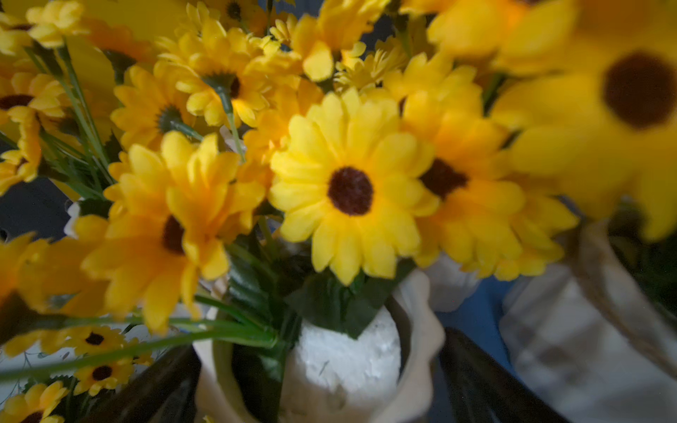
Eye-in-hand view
How far apart are the fingertips and the small white ribbed sunflower pot at pixel (219, 403) (meters)? A rough figure will do. 0.04 metres
